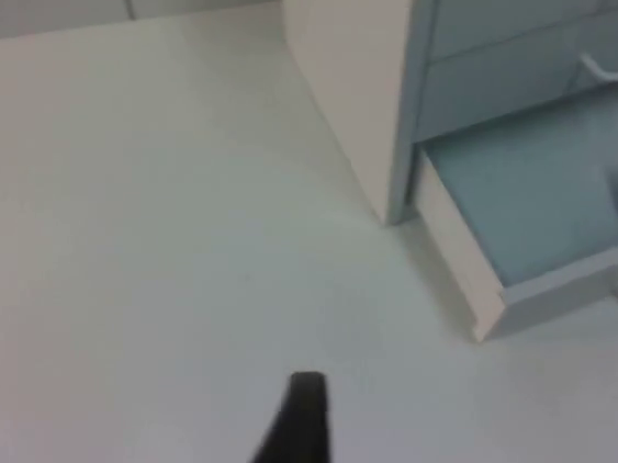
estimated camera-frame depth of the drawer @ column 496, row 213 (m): 0.56
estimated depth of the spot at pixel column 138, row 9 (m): 0.73
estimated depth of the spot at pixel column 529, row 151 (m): 0.57
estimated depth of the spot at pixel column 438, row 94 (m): 0.45
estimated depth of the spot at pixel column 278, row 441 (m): 0.09
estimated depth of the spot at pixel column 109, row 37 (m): 0.72
